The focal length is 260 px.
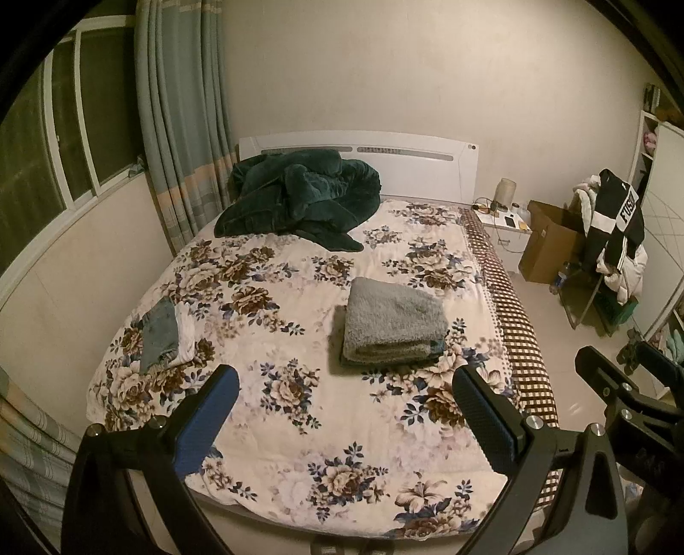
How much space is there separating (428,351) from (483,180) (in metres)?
1.806

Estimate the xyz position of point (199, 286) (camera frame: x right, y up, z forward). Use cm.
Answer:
(-71.3, 1.3, 116.9)

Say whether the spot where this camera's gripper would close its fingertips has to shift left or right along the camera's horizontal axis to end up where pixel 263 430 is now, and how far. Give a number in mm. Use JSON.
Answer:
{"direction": "left", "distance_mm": 245}

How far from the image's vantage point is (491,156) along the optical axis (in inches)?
67.20

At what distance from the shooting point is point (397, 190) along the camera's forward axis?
6.460 ft

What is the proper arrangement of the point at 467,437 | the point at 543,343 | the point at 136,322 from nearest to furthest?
the point at 467,437 → the point at 136,322 → the point at 543,343

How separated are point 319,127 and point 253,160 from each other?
1.981ft

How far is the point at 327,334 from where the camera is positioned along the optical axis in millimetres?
969

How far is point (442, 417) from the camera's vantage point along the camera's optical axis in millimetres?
711

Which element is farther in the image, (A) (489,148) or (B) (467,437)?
(A) (489,148)

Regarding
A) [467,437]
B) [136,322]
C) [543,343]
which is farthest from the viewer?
[543,343]

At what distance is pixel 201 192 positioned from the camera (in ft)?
5.663

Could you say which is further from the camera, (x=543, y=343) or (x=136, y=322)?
(x=543, y=343)

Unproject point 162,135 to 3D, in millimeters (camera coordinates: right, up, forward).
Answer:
(-1131, 964, 1141)

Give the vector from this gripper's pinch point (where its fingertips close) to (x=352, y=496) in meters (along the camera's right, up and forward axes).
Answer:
(0.027, -0.552, 0.445)

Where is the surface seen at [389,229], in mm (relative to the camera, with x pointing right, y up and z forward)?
(277, 356, 1534)

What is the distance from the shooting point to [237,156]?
201.4 cm

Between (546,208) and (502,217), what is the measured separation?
664 mm

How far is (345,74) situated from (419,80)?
55.4cm

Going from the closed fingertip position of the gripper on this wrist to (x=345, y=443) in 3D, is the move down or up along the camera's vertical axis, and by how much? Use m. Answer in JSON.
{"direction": "down", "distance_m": 0.419}

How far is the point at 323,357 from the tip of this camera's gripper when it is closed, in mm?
796

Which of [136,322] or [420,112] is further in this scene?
[420,112]

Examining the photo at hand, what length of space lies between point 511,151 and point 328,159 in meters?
1.513

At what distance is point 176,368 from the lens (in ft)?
2.731

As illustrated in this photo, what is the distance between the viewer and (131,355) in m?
0.851

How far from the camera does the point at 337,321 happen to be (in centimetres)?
101.5

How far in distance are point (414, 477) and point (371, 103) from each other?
2204mm
